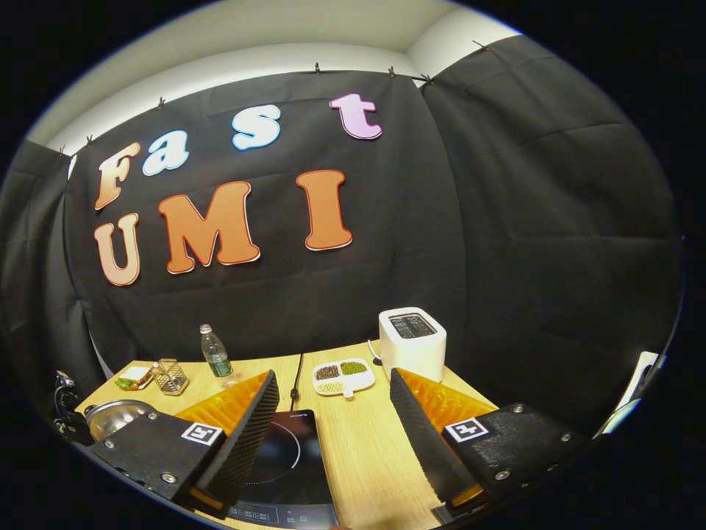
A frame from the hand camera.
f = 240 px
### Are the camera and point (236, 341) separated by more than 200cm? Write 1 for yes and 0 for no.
0

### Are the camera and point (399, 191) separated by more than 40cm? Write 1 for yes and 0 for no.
1

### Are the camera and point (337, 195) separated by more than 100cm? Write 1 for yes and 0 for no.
0

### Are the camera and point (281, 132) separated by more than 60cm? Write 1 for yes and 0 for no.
1

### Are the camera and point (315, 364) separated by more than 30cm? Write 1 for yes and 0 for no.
1

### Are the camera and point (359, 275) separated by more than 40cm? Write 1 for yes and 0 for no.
1

